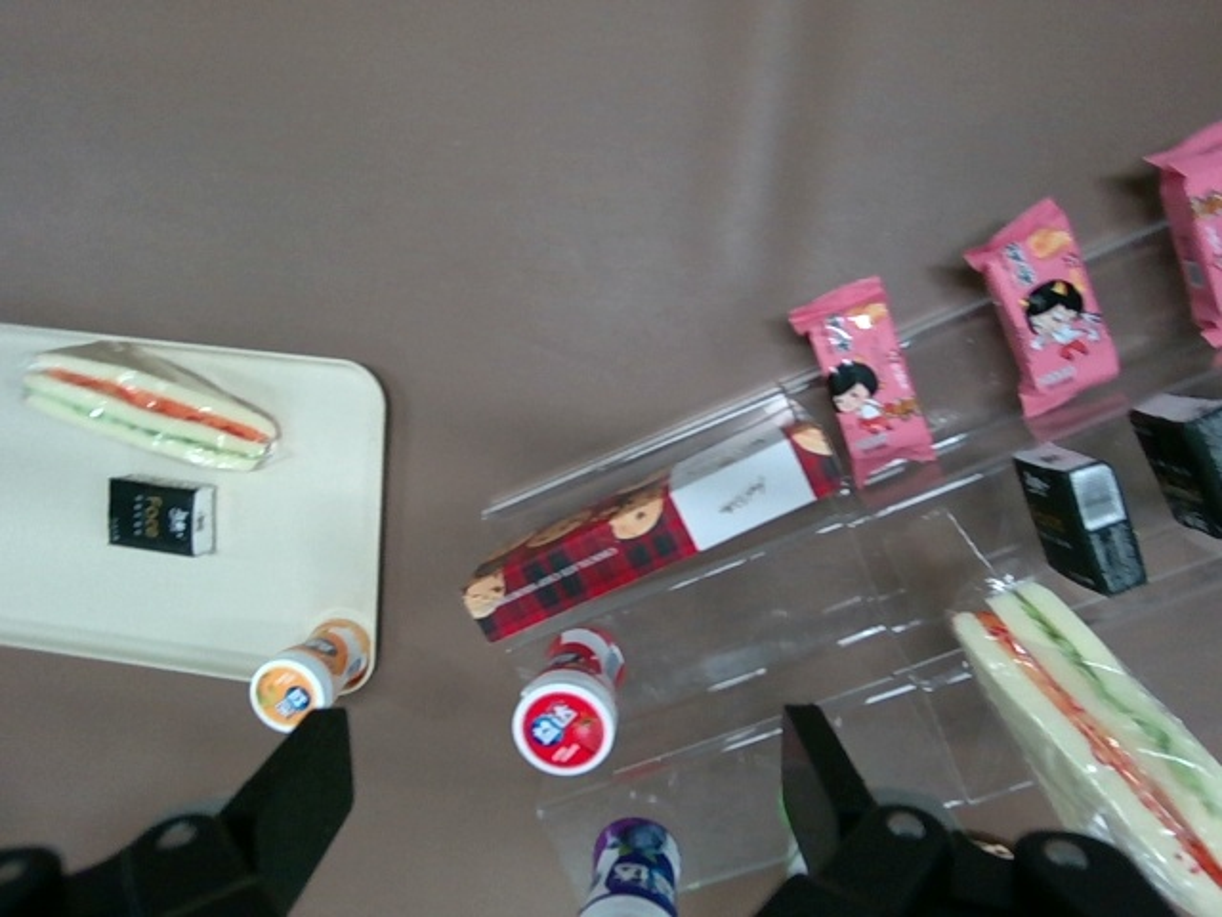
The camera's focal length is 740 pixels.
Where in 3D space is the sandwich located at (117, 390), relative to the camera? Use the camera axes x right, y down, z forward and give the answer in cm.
-36.9, -5.1, 53.5
